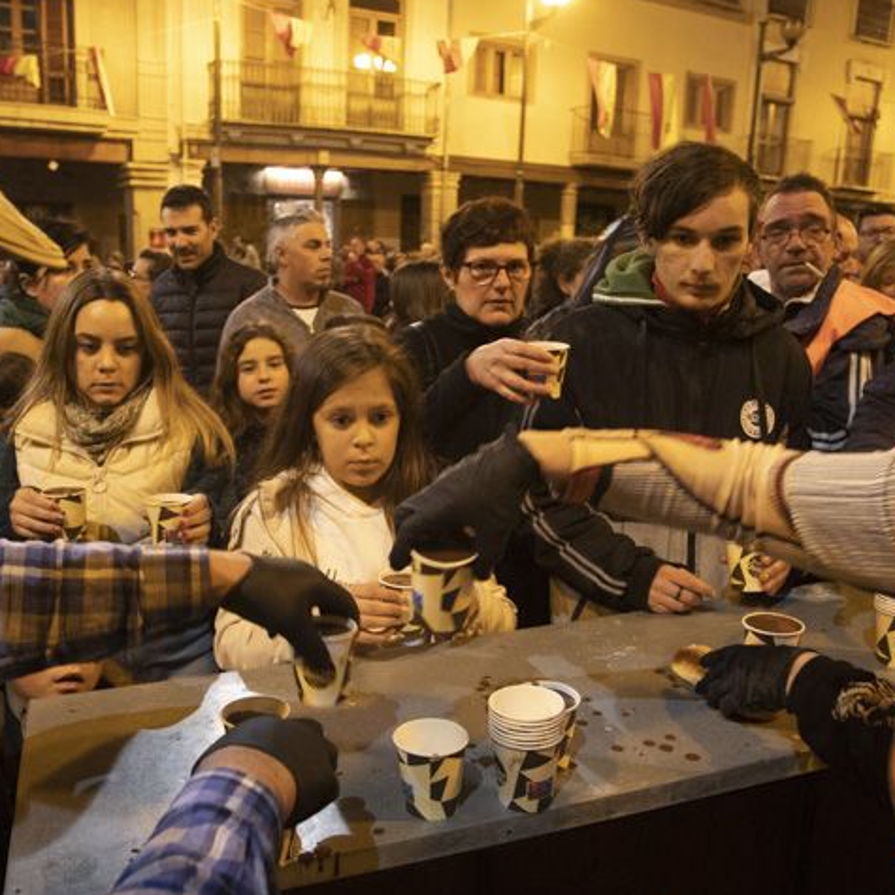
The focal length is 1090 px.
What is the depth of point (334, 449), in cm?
162.2
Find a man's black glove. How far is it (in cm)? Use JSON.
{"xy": [292, 754], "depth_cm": 85.9}
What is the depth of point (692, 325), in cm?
164.7
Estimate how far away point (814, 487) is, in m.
0.950
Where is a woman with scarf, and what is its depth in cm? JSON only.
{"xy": [112, 443], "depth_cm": 193.3}
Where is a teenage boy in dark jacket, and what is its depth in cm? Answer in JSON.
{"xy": [669, 375], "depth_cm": 164.7}
